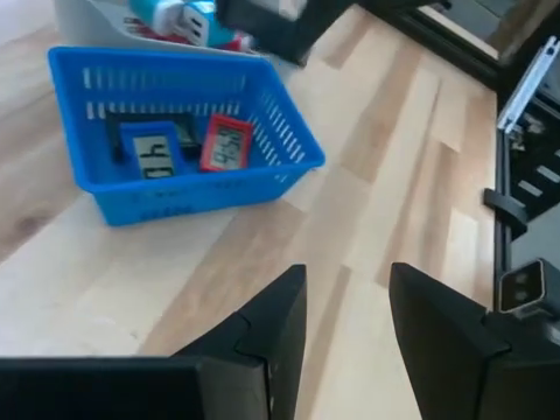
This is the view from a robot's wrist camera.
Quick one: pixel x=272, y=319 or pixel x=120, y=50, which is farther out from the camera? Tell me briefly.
pixel x=120, y=50
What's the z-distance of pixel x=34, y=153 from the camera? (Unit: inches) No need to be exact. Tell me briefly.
It's roughly 10 inches from the lens.
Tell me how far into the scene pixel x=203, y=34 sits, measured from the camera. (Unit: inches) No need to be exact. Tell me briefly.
That's 13 inches.
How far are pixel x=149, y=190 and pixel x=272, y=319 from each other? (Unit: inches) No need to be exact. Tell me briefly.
It's about 7 inches.
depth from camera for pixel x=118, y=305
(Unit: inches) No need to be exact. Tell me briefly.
I'd say 9 inches.
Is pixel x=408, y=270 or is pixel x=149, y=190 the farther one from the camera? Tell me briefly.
That would be pixel x=149, y=190.
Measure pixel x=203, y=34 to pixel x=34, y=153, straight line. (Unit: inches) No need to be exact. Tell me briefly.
Roughly 6 inches in a straight line.
